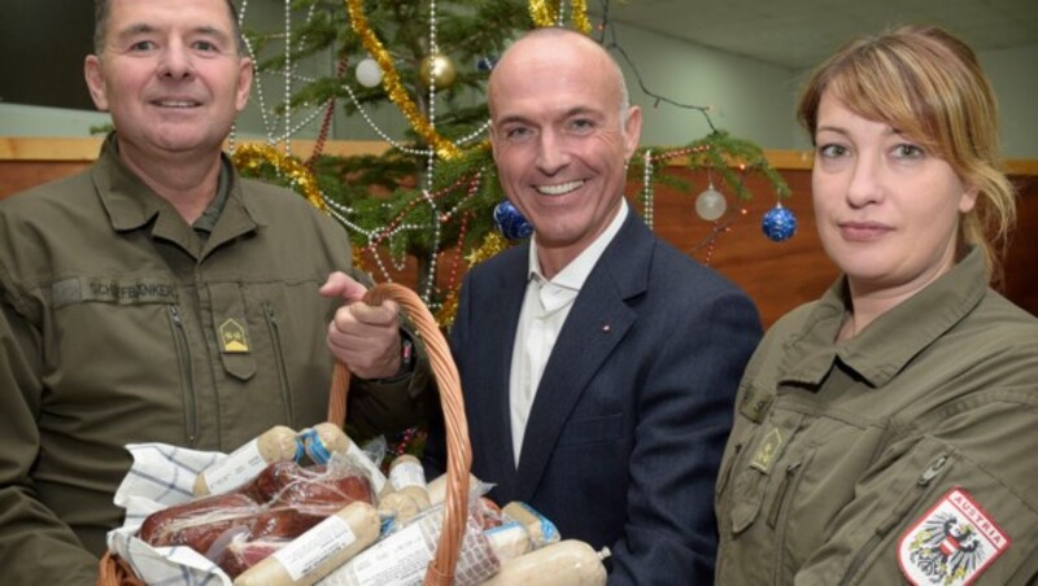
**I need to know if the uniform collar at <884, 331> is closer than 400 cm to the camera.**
Yes.

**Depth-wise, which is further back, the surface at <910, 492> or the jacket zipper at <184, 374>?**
The jacket zipper at <184, 374>.

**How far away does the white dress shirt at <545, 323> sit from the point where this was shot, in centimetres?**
226.0 cm.

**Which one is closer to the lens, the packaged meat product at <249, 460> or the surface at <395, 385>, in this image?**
The packaged meat product at <249, 460>.

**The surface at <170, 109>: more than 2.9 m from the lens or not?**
No.

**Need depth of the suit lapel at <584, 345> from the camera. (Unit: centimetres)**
212.4 cm.

